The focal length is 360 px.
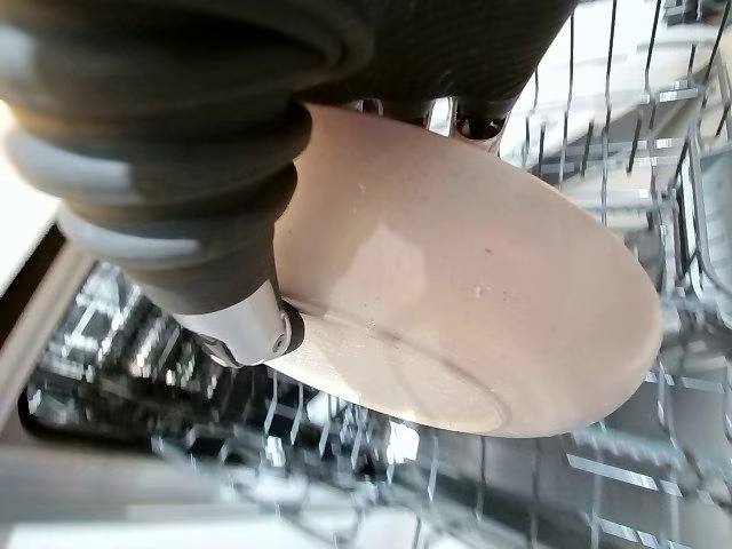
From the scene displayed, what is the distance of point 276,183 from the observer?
6.6 cm

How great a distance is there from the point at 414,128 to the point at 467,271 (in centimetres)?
3.7

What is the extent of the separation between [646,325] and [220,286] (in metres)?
0.125

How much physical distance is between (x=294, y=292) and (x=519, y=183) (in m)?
0.063

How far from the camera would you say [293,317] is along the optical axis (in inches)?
4.24

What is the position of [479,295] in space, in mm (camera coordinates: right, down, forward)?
(34, 0, 92)

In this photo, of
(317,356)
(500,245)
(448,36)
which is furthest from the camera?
(317,356)

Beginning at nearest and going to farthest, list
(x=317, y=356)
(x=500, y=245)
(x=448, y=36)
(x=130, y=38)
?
(x=130, y=38), (x=448, y=36), (x=500, y=245), (x=317, y=356)

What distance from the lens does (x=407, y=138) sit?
8.6 centimetres

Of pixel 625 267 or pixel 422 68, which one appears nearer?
pixel 422 68

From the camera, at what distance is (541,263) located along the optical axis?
0.090 metres

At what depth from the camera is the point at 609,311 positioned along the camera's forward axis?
0.337 ft

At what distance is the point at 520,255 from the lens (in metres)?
0.089

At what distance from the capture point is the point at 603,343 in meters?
0.107

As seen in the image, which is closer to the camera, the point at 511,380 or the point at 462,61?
the point at 462,61

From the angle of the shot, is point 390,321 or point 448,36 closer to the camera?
point 448,36

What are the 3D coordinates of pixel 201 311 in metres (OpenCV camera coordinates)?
(-0.032, 0.004, 0.079)

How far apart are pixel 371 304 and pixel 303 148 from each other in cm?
4.5

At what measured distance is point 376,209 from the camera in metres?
0.091

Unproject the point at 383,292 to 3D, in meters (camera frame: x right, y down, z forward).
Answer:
(0.010, 0.000, 0.095)

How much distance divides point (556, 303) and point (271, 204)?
7.7cm

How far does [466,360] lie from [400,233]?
4.0cm

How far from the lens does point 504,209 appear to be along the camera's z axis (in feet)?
0.284
